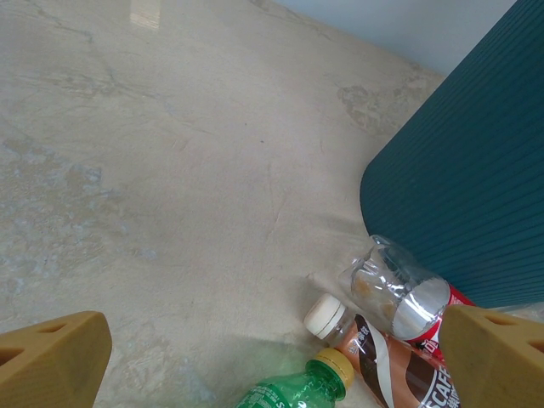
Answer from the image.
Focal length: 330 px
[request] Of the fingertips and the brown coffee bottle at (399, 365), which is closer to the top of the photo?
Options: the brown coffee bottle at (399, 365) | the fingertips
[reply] the fingertips
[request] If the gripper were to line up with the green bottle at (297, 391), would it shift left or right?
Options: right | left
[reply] right
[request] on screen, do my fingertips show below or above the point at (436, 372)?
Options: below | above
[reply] above
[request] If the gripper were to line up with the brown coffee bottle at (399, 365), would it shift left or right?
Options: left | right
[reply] right
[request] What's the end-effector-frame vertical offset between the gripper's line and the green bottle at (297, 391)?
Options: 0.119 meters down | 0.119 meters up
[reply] 0.119 meters down
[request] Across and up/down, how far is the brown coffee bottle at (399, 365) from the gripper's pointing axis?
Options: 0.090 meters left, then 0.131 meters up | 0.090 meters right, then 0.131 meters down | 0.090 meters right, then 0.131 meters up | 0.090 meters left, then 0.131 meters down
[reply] 0.090 meters right, then 0.131 meters down
